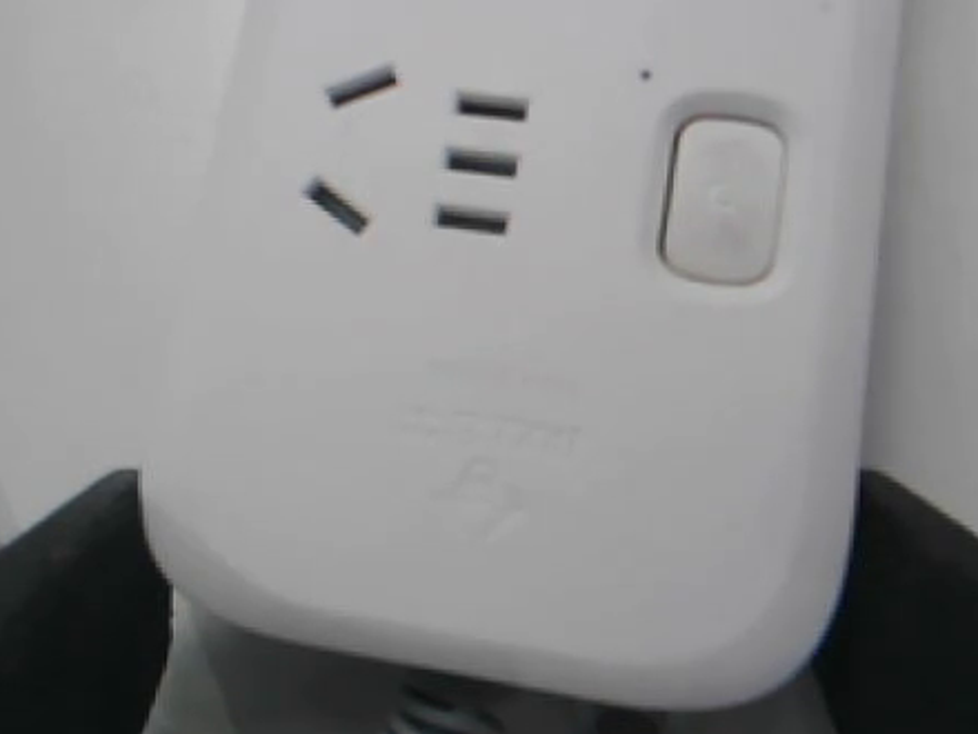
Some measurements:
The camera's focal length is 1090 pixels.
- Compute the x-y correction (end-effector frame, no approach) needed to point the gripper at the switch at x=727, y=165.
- Right by 2.1 centimeters, up by 4.8 centimeters
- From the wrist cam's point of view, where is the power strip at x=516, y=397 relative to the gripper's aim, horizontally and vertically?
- Right by 0.1 centimeters, up by 3.0 centimeters
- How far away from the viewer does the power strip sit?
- 9.7 centimeters
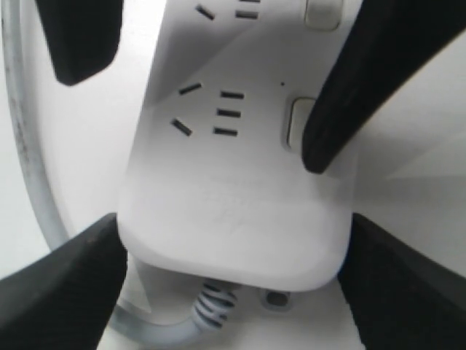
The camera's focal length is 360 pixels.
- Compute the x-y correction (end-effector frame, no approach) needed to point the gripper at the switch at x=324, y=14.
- Right by 2.8 centimeters, up by 7.5 centimeters
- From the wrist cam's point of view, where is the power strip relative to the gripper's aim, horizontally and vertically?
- Left by 0.4 centimeters, up by 2.4 centimeters
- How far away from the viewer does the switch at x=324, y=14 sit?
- 11.5 centimeters
